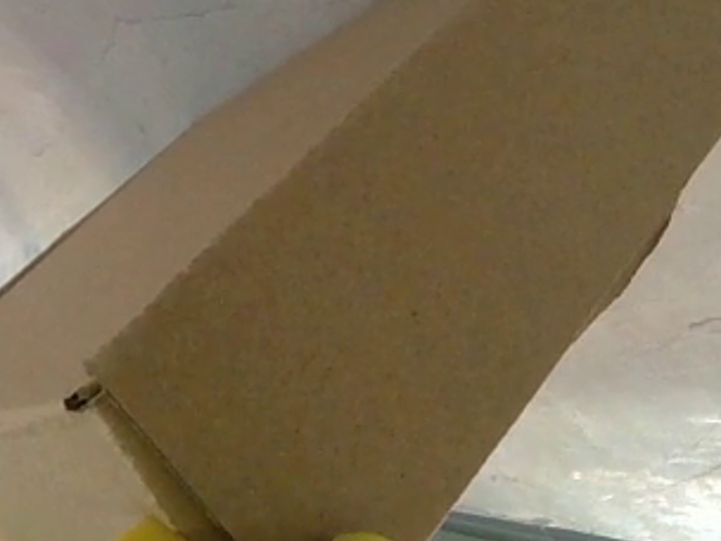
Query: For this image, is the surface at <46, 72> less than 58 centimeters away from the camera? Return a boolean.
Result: true
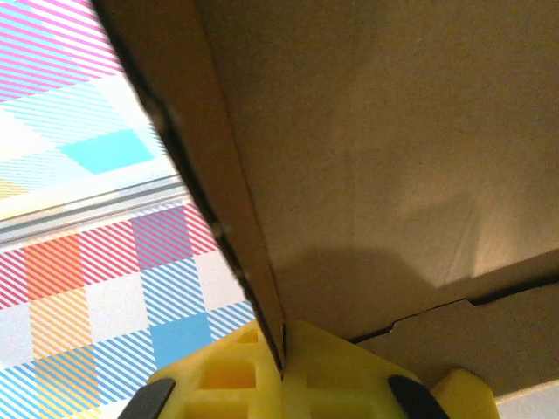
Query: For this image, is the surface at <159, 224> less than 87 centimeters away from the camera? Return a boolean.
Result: true
